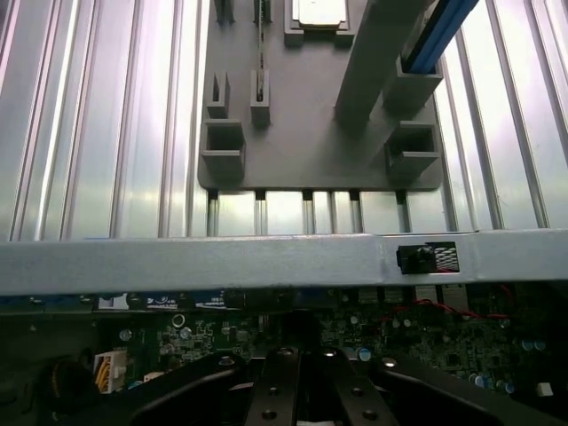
If I drew a straight line from the surface at (73,137) to the surface at (520,130), how long would it be? No need to be exact. -> 41 cm.
Do you think the surface at (420,12) or the surface at (125,202) is closer to the camera? -> The surface at (420,12).
What depth would a depth sensor at the camera report for the surface at (520,130)? No need to be exact. -> 32 cm.
In this picture, how far from the camera is the surface at (477,138)? No need to be exact. -> 32 cm.
Report the depth value at the surface at (554,211). No need to be exact. -> 30 cm.
